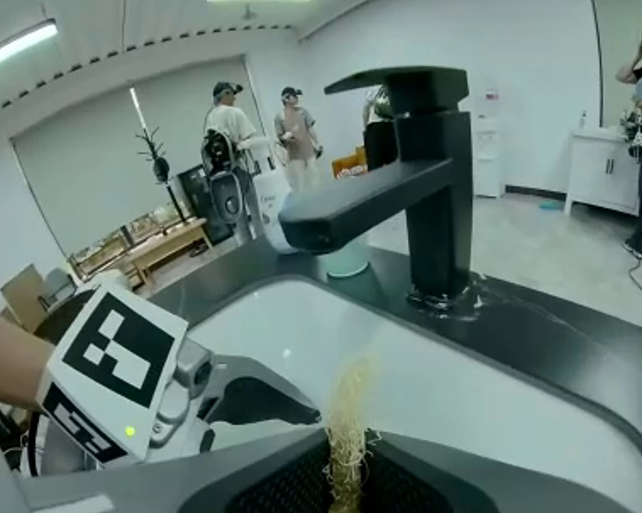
Calculate the distance from the point at 246,371 to the point at 343,209. (in inches)
=> approximately 6.5 inches
What's the range from the camera to the point at 343,209 (inches)?
=> approximately 4.2 inches
How much farther away does the point at 324,171 sit than the point at 349,485 (inches)?
=> approximately 159.3 inches
Of the two, the point at 381,435 and the point at 549,229, which one is farther back?
=> the point at 549,229
How far from the camera would you say the point at 246,371 is (inches)?
=> approximately 7.8 inches
What is the distance between the camera and the point at 453,246 (inches)?
=> approximately 7.1 inches
